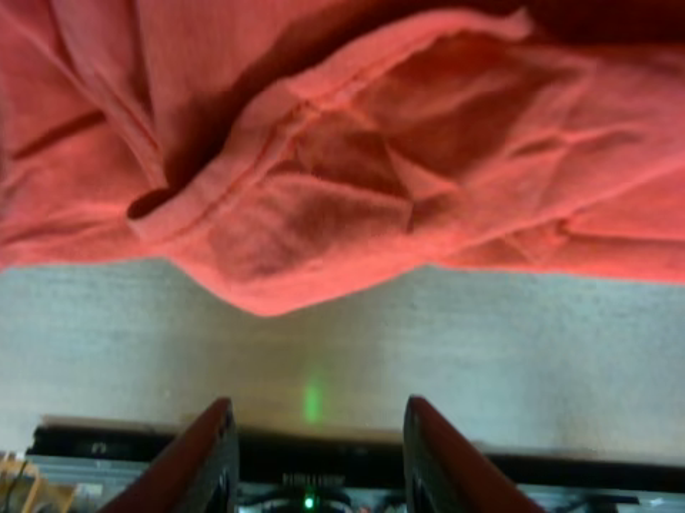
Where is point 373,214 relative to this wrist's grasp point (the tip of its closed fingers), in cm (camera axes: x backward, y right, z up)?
(-2.8, 1.3, 4.5)

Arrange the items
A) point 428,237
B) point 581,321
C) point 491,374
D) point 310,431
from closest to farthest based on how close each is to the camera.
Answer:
point 428,237
point 581,321
point 491,374
point 310,431

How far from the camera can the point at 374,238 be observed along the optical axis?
12.6 cm

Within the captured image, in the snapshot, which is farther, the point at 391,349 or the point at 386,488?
the point at 386,488

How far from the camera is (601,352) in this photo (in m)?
0.247

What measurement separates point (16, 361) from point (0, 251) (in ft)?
0.477

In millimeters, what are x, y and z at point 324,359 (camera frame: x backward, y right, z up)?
(-250, -10, -56)

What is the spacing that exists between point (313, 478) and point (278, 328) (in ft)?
0.525

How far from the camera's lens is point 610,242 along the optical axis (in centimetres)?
16.8

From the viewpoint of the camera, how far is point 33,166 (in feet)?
0.417

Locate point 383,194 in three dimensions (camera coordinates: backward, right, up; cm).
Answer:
(-12.1, 1.0, 1.6)

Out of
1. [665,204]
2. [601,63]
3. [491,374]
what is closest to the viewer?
[601,63]

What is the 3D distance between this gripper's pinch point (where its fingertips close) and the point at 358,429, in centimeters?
24.2

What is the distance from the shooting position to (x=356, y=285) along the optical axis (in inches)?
5.73

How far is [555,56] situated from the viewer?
10.2 centimetres

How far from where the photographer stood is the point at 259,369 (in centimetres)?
25.9

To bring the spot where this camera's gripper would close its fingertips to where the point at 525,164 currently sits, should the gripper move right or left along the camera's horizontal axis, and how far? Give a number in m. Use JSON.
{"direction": "right", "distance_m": 0.049}

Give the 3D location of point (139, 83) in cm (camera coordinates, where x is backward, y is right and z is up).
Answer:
(-10.4, -4.7, 4.0)

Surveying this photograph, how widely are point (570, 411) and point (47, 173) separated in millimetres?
311

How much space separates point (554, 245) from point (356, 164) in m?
0.082

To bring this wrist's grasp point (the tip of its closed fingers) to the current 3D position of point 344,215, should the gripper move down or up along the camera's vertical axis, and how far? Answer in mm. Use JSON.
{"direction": "up", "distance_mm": 45}

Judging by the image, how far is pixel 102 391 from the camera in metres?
0.278

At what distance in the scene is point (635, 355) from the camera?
25.0cm

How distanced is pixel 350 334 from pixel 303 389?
0.218 feet

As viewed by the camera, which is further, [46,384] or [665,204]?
[46,384]

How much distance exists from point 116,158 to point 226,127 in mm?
47
